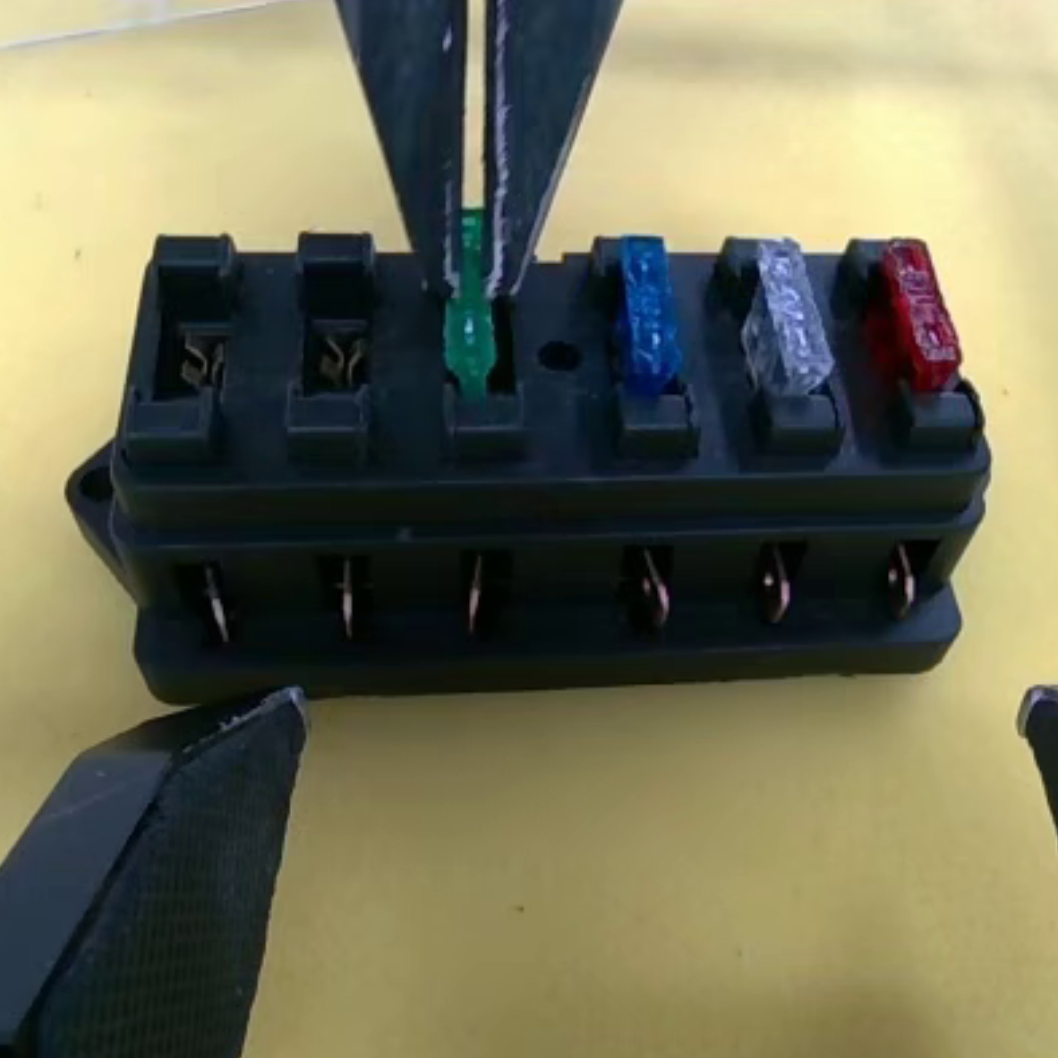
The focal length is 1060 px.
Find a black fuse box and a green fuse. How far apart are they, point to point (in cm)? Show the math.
Black fuse box: at (318, 519), depth ≈ 10.6 cm
Green fuse: at (468, 331), depth ≈ 10.4 cm
Difference in the image plane ≈ 2.4 cm
Depth difference = 10.6 − 10.4 = 0.2 cm
Straight-line distance = √(difference in the image plane² + depth difference²) = √(2.4² + 0.2²) = 2.4 cm
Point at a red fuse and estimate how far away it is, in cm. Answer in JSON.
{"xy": [927, 339], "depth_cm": 11.0}
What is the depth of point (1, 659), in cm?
12.2
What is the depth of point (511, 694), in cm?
12.5
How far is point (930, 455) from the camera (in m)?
0.11
